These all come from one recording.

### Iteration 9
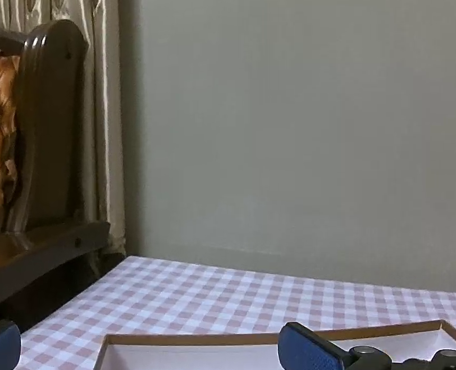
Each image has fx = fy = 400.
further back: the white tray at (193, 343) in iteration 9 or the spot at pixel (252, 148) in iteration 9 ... The spot at pixel (252, 148) in iteration 9.
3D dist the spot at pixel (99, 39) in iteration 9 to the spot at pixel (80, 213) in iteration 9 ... 29.6 cm.

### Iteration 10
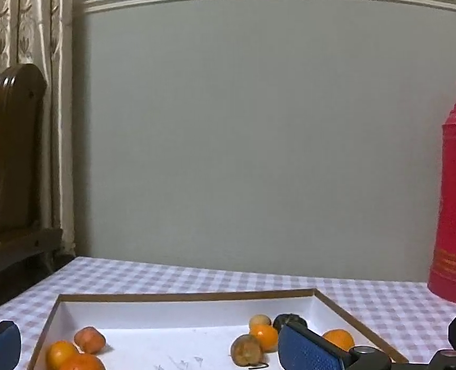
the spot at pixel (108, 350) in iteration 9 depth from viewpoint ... 28.8 cm.
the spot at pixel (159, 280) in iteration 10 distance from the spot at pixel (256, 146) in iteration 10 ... 30.6 cm.
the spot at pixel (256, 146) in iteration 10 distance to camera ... 74.6 cm.
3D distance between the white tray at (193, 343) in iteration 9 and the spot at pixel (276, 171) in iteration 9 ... 36.1 cm.
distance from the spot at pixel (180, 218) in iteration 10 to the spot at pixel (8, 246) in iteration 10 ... 33.8 cm.
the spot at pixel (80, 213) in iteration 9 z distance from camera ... 62.3 cm.
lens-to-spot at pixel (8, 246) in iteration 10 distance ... 55.4 cm.
